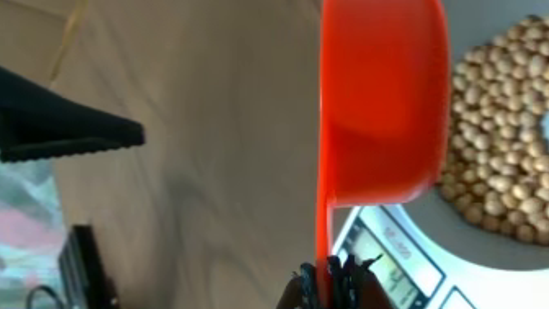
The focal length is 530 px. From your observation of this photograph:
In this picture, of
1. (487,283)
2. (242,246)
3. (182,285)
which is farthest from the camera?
(182,285)

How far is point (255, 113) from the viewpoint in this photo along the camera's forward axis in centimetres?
44.3

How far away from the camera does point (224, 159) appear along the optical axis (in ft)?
1.545

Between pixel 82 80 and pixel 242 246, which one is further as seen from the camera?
pixel 82 80

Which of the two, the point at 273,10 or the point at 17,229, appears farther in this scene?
the point at 17,229

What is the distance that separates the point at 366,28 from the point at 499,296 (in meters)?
0.171

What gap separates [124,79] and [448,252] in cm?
56.9

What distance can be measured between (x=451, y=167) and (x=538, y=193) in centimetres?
3.8

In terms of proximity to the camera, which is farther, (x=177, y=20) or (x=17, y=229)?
(x=17, y=229)

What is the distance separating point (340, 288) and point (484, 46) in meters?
0.173

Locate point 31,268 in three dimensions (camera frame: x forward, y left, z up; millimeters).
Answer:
(1146, 497, -234)

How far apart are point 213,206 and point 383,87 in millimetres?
374

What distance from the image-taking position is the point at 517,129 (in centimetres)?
20.8

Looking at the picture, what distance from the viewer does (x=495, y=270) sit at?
0.567 ft

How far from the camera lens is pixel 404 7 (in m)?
0.117

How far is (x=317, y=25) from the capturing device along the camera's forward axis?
0.397 m

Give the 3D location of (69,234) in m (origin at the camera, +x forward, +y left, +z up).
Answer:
(0.685, 0.252, -0.098)

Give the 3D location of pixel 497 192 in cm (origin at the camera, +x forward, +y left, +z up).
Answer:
(20.9, -9.0, -1.5)

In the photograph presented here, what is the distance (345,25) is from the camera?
0.115 meters

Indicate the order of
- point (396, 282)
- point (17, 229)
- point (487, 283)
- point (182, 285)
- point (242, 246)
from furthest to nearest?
point (17, 229) > point (182, 285) > point (242, 246) > point (396, 282) > point (487, 283)

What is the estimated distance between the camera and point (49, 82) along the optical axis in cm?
93.4

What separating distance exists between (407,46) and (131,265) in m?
0.518

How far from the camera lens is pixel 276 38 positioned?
43.6 cm
